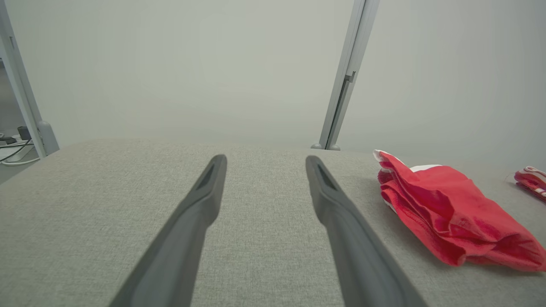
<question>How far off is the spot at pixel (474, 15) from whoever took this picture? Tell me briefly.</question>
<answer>Looks like 58.5 cm.</answer>
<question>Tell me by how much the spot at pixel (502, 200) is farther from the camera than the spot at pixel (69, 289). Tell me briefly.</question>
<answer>I'd say 18.1 cm.</answer>
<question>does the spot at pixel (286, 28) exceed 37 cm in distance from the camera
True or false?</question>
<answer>true</answer>
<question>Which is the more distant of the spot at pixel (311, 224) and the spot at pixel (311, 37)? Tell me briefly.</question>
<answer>The spot at pixel (311, 37) is more distant.</answer>
